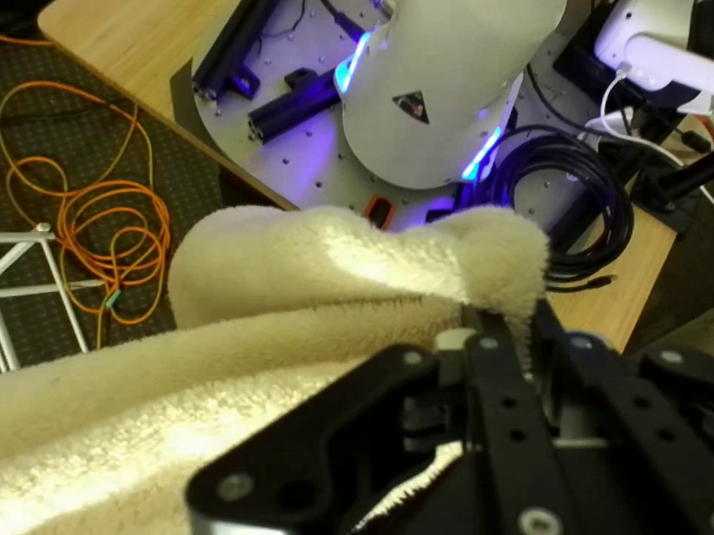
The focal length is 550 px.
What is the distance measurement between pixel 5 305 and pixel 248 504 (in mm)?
1395

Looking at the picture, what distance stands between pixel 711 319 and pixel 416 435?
1299mm

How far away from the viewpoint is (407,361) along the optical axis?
11.8 centimetres

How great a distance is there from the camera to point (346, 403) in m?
0.105

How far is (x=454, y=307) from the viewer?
0.520ft

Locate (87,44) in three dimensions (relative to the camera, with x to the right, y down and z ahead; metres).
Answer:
(-0.268, -0.223, 0.574)

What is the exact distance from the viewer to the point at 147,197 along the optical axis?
137.4 cm

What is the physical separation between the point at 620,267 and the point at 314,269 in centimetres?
53.6

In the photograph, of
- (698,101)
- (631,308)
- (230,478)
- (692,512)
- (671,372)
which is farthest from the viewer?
(631,308)

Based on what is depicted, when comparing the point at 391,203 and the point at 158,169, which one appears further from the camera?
the point at 158,169

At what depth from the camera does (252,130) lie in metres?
0.544

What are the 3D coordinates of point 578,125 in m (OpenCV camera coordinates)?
(0.252, -0.162, 0.603)

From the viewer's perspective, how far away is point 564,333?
5.25 inches

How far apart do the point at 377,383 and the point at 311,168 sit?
17.94 inches

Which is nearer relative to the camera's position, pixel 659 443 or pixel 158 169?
pixel 659 443

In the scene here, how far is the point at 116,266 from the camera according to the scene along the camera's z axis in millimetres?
1320

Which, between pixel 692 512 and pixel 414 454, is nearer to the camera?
pixel 692 512

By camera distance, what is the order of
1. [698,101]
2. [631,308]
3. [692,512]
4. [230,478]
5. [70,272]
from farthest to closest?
1. [70,272]
2. [631,308]
3. [698,101]
4. [230,478]
5. [692,512]

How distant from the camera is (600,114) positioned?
1.935ft

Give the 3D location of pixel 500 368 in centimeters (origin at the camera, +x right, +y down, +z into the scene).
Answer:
(3.0, 2.2, 11.3)

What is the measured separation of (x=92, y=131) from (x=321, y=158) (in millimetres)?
1067

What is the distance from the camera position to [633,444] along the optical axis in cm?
8.5

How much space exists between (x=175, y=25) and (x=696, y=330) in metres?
1.136
